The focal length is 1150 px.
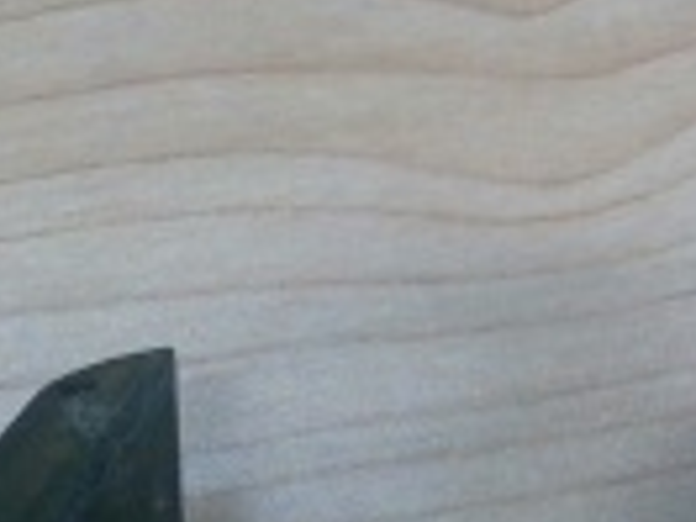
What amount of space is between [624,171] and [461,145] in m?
0.02

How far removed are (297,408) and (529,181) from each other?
37 mm

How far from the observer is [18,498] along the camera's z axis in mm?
71

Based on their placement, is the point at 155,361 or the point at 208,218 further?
the point at 208,218

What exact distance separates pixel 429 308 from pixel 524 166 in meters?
0.02

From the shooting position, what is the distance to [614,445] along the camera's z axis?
0.11 metres

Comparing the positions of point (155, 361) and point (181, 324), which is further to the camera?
point (181, 324)

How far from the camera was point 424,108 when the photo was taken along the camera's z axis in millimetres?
132

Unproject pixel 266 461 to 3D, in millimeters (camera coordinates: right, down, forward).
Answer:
(-8, 19, 109)

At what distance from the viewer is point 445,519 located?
10.6cm

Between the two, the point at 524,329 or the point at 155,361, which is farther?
the point at 524,329

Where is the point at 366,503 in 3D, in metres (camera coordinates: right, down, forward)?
(0.002, 0.023, 0.107)

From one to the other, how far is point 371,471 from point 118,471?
0.117ft

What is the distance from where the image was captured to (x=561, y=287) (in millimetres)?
119

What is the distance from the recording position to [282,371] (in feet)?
0.38

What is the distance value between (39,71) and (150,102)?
0.045 ft

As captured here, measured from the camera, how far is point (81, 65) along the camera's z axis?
0.14 metres

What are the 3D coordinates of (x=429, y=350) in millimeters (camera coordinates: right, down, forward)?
(8, 9, 115)

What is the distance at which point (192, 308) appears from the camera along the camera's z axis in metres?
0.12

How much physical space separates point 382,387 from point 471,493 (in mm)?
14

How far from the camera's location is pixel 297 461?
0.358 feet
